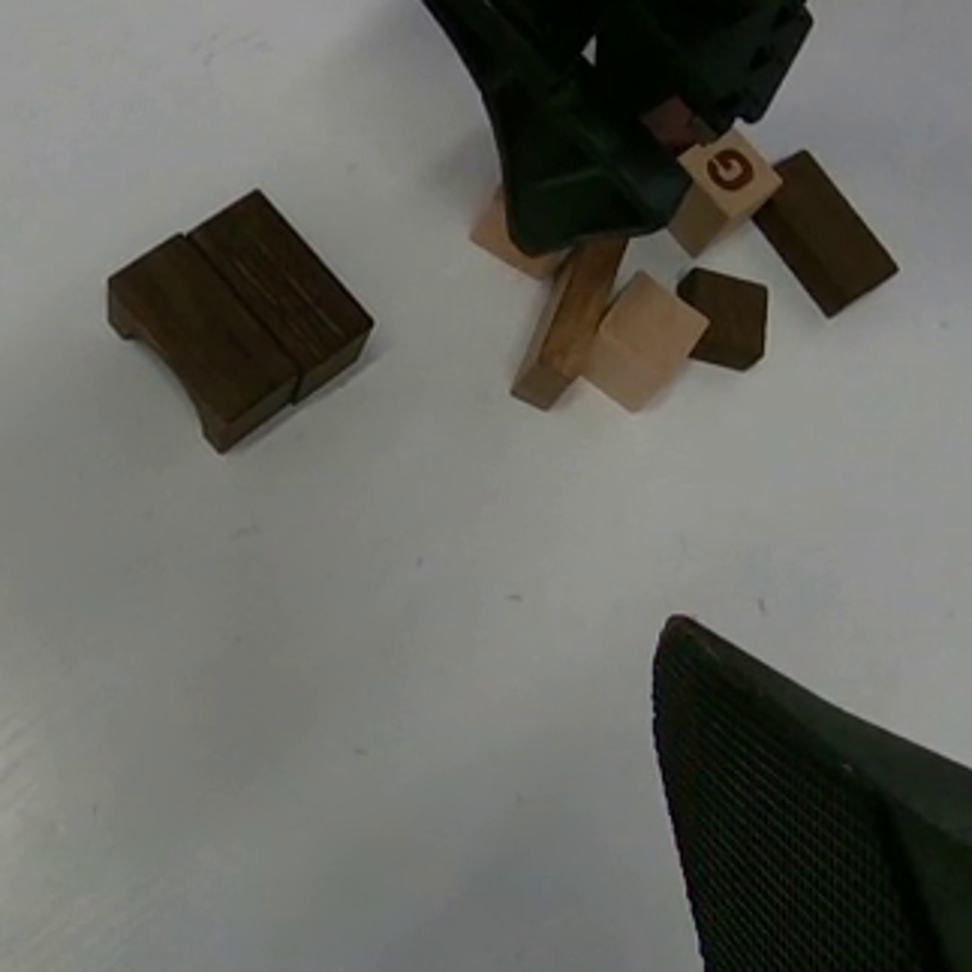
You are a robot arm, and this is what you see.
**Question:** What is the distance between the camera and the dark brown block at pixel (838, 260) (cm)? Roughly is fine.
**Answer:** Around 44 cm

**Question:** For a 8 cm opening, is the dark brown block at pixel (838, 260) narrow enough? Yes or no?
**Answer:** Yes

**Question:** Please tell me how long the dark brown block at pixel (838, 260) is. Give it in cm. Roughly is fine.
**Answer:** Around 5 cm

